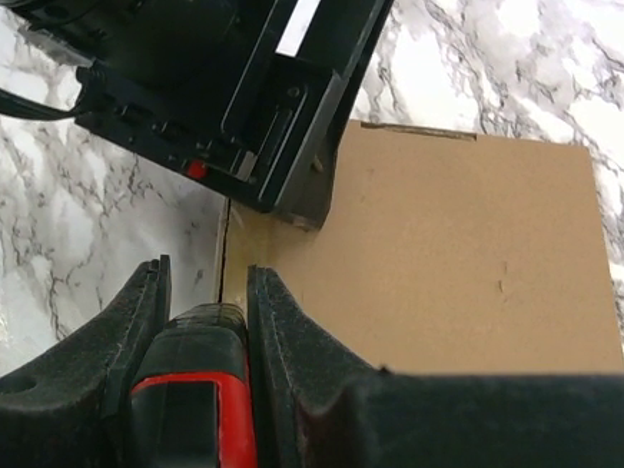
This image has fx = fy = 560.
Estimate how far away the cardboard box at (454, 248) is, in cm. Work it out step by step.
True span ≈ 18.3 cm
Endpoints: (221, 248), (604, 248)
Span in the image = 604 − 221 = 383 px
Distance = focal length × true span / span in the image = 560 × 18.3 / 383 = 26.8 cm
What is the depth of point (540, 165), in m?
0.279
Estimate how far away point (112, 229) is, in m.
0.312
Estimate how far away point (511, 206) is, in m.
0.269
